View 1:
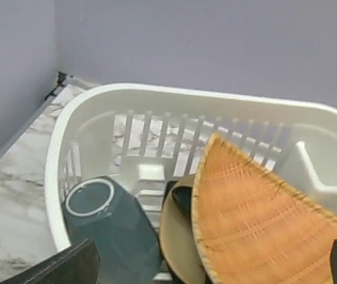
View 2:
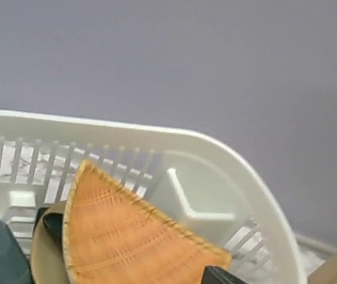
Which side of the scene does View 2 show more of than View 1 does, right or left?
Right
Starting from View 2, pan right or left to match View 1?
Left
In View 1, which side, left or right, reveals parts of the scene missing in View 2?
Left
